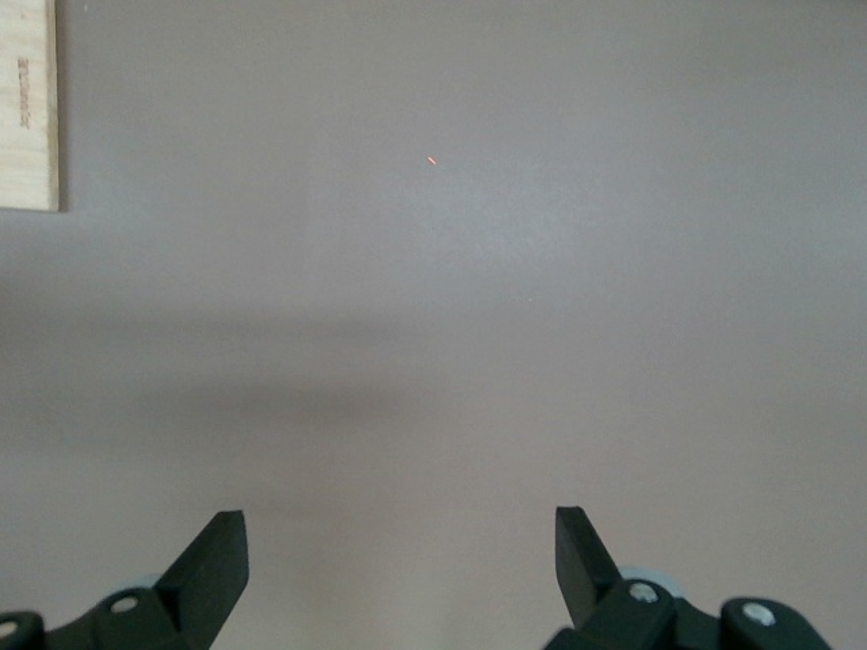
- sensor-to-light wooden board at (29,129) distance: 553 mm
